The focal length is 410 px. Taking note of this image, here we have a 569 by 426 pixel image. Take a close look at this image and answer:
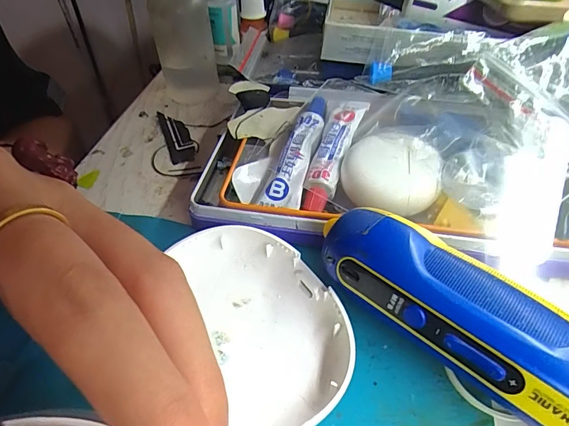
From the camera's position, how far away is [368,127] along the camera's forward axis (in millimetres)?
221

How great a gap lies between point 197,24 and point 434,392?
0.235m

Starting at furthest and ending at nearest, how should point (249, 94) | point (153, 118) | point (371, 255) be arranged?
point (153, 118) > point (249, 94) > point (371, 255)

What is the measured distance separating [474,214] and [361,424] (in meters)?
0.094

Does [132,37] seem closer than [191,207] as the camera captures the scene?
No

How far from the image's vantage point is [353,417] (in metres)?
0.133

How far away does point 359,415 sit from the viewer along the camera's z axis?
13.3 centimetres

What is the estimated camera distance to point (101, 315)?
0.274 feet

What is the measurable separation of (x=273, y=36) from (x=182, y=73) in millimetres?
86

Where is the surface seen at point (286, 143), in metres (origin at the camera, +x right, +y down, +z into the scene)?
(0.001, -0.035, 0.208)

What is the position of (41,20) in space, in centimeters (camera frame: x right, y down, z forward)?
(-36.8, -29.1, 61.8)

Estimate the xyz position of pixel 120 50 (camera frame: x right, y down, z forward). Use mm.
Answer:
(-255, -252, 634)

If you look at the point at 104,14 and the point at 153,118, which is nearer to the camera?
the point at 153,118

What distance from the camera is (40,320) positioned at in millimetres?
84

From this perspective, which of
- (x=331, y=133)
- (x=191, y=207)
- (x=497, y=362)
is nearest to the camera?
(x=497, y=362)

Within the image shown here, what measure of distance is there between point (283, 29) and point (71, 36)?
18.87 inches

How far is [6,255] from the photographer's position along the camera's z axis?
90mm

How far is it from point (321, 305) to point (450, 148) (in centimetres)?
9.8

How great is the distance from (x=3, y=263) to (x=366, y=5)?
0.287 meters

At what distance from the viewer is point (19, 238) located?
0.301ft

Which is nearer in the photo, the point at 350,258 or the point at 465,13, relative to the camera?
the point at 350,258

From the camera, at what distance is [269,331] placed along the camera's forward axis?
0.510 ft

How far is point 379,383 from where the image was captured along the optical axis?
14.1 centimetres
